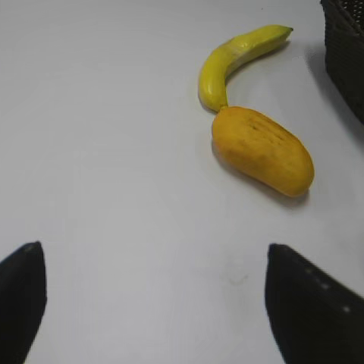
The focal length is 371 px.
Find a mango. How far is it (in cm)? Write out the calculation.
Location: (262, 151)
Edge pixels: (213, 122), (313, 175)
Apparent size = sqrt((313 - 213)**2 + (175 - 122)**2) = 113 px
Physical size ~ 10.9 cm
Depth = focal length * physical size / apparent size = 371 * 10.9 / 113 = 35.8 cm
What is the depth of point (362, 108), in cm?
40.8
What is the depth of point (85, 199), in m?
0.39
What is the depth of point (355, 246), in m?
0.34
